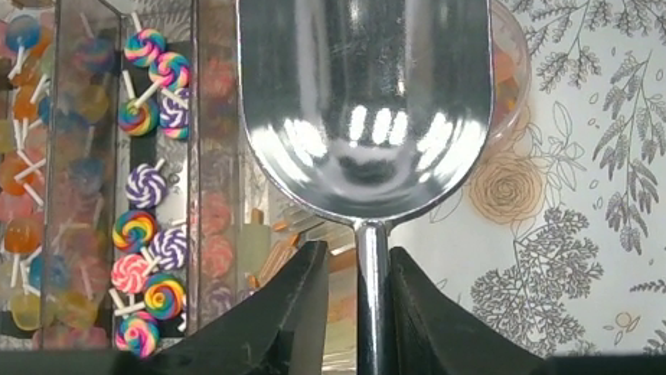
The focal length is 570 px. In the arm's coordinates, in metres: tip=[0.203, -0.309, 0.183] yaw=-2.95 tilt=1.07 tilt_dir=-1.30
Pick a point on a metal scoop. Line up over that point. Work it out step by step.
Metal scoop: pixel (365, 46)
Where the gripper would land: (353, 256)
Error right in the image ≈ 0.006 m
Error up in the image ≈ 0.051 m
Image right, in the arm's axes = (cos(yaw), sin(yaw)) = (cos(-2.95), sin(-2.95)) = (-0.982, -0.190)
Image up, in the arm's axes = (-sin(yaw), cos(yaw)) = (0.190, -0.982)
Move = error right × image right + error up × image up = 0.006 × (-0.982, -0.190) + 0.051 × (0.190, -0.982) = (0.004, -0.051) m
Goal = tip + move = (0.203, -0.309) + (0.004, -0.051) = (0.207, -0.360) m
Length of the move = √(0.004² + (-0.051)²) = 0.051 m
Already lined up (within 0.02 m)? 0.051 ≥ 0.02, so no
